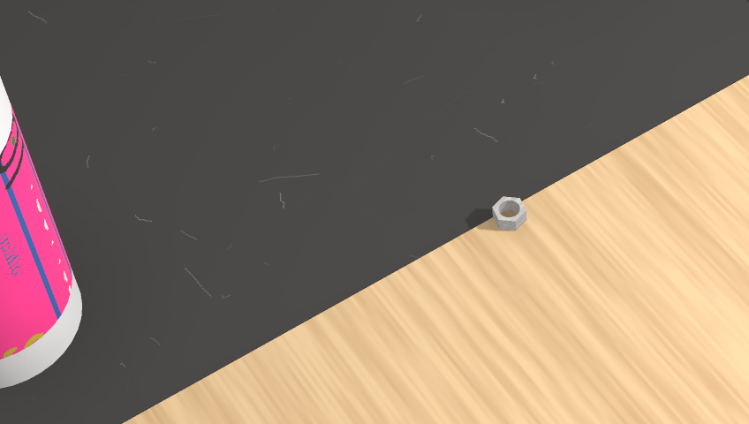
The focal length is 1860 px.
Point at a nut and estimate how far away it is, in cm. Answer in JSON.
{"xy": [509, 206], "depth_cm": 60.3}
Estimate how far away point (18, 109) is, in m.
0.654
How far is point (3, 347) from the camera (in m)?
0.566
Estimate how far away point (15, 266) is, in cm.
54.6
